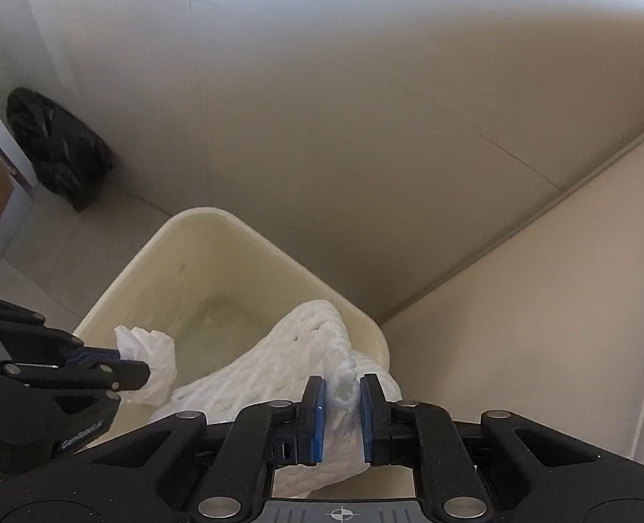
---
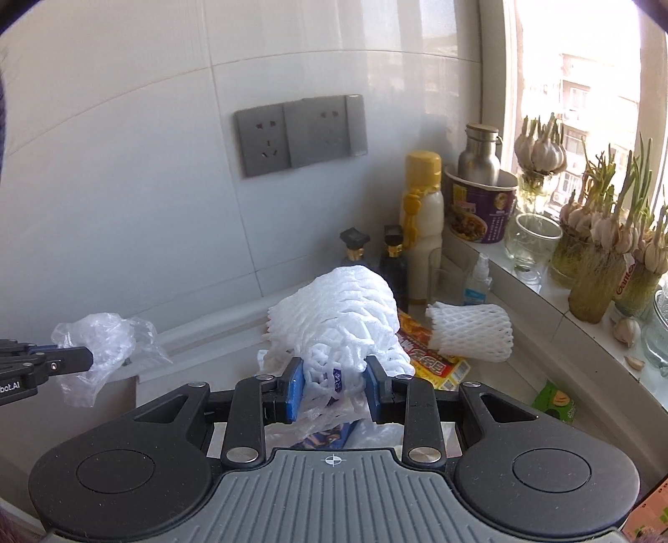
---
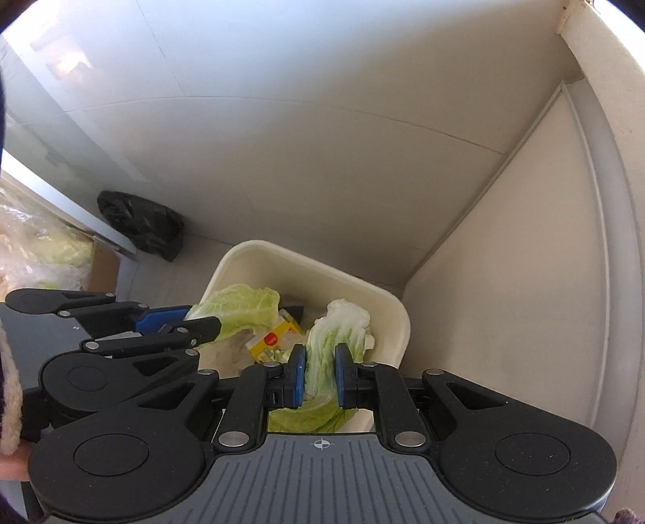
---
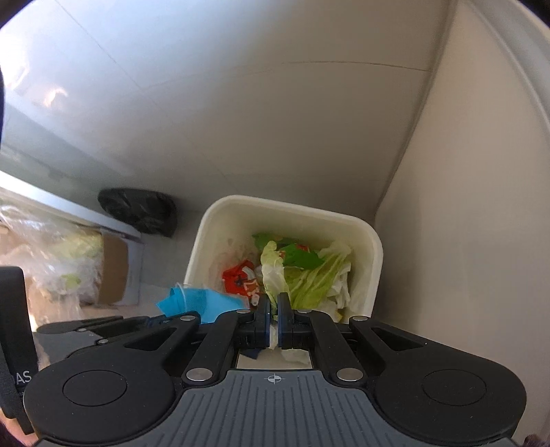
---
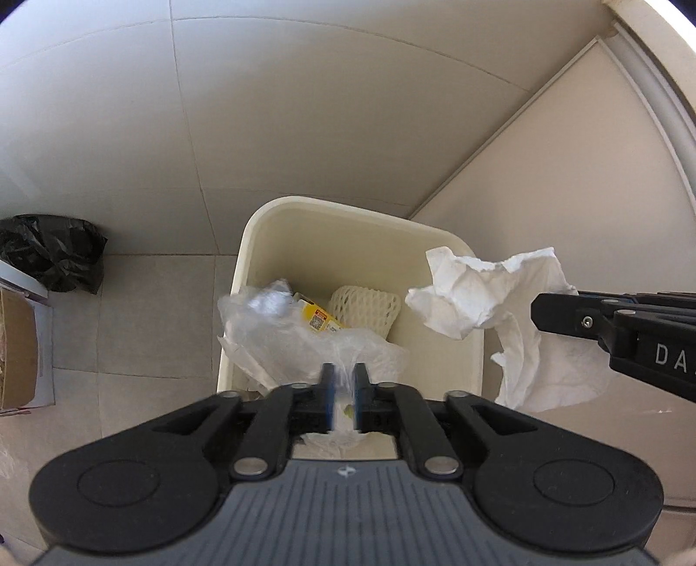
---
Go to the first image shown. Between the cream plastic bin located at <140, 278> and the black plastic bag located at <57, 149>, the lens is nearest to the cream plastic bin.
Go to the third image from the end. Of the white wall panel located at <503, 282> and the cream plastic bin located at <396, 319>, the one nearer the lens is the white wall panel.
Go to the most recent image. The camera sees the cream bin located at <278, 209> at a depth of twenty-three centimetres.
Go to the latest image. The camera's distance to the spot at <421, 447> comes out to seven centimetres.
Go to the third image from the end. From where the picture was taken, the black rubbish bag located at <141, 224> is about sixty-seven centimetres away.
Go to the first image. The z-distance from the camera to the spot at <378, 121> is thirty-two centimetres.
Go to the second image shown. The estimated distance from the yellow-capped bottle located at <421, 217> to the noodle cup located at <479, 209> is ten centimetres.
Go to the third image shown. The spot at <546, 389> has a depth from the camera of twelve centimetres.
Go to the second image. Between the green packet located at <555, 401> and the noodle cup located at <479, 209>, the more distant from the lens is the noodle cup.
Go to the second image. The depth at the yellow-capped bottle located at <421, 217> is forty-two centimetres.
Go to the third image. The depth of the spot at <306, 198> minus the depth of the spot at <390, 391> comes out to thirty-four centimetres.
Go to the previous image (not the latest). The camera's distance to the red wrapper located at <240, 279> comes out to thirty-seven centimetres.
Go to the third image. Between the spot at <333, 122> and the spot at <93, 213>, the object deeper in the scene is the spot at <93, 213>.
